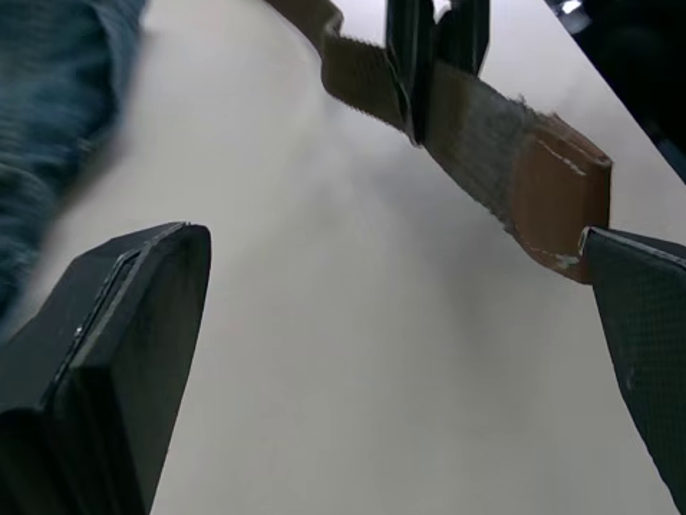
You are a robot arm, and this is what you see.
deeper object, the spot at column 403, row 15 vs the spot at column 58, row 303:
the spot at column 403, row 15
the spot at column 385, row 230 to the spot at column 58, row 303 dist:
19.0 centimeters
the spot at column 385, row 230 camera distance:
24.8 centimeters
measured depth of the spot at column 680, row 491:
7.3 centimeters
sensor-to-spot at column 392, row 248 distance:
24.0 centimeters
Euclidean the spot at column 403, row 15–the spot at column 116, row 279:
17.9 centimeters
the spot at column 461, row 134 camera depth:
19.1 centimeters
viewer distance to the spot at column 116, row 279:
7.0 centimeters
